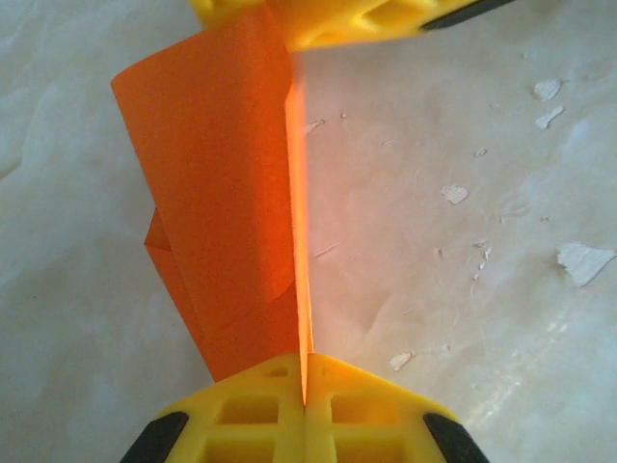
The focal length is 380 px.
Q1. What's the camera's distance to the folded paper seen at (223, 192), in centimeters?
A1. 12.2

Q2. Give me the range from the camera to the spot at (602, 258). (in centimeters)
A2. 11.5

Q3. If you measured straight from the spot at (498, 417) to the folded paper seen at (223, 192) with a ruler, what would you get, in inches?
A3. 4.2

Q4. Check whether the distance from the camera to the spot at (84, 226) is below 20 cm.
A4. Yep.

